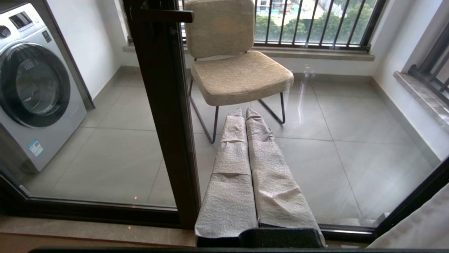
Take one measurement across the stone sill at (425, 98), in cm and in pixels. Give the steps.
Physical span ~ 11.4 cm
Edge pixels: (420, 104), (432, 92)
Apparent span = sqrt((432 - 420)**2 + (104 - 92)**2) = 17 px
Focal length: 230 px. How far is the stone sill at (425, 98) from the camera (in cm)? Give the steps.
Depth = focal length * physical span / apparent span = 230 * 11.4 / 17 = 154.2 cm
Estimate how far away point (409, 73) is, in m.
1.690
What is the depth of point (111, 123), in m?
1.655
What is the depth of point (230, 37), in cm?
157.4
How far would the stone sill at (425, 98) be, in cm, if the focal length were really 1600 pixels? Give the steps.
Depth = focal length * physical span / apparent span = 1600 * 11.4 / 17 = 1072.9 cm
